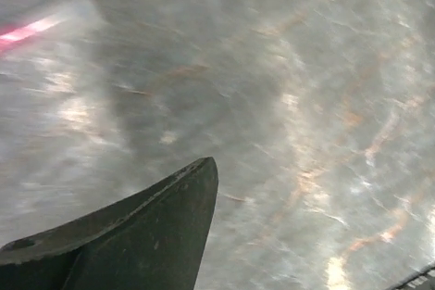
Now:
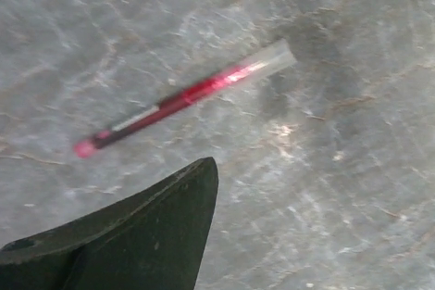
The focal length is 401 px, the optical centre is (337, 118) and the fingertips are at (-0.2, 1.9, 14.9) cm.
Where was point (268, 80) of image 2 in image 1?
[64, 46]
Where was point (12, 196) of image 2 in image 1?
out of view
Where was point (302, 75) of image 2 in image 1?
[112, 40]
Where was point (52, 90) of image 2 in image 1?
out of view
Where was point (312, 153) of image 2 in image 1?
[132, 136]
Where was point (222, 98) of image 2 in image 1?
out of view
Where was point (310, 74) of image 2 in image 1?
[123, 39]
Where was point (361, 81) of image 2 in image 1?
[190, 47]
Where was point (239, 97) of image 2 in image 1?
[19, 69]
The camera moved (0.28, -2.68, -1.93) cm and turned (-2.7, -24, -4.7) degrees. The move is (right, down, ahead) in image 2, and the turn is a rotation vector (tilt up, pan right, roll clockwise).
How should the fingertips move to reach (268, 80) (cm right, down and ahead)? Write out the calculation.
In image 1: (64, 46)
Lens distortion: small
Without the rotation = (64, 46) rotated by (2.7, 24, 4.7) degrees = (269, 27)
Parallax in y = 27 - 80 = -53 px
Pixels from centre = 27 - 118 = -91 px
Depth = (focal length * move down - pixels from centre * move ahead) / parallax = (401 * (-2.68) - (-91) * (-1.93)) / (-53) = (-1074.68 - 175.63) / (-53) = -1250.31 / (-53) = 23.6 cm
Right of the camera = (x - centre x) * depth / focal length = (268 - 337) * 23.6 / 401 = -4.1 cm
Down from the camera = (y - centre y) * depth / focal length = (80 - 118) * 23.6 / 401 = -2.2 cm
From the fingertips = (right, down, depth) - fingertips = (-4.1, -2.2, 23.6) - (-0.2, 1.9, 14.9) = (-3.9, -4.1, 8.7) cm
Between the fingers? no
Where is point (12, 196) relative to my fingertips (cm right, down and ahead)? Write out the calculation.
In image 1: out of view, so can't triangulate
Depth ~ 24.8 cm
Right of the camera ~ -20.4 cm
Down from the camera ~ 4.9 cm
From the fingertips = (right, down, depth) - fingertips = (-20.4, 4.9, 24.8) - (-0.2, 1.9, 14.9) = (-20.2, 3.0, 9.9) cm
Between the fingers? no
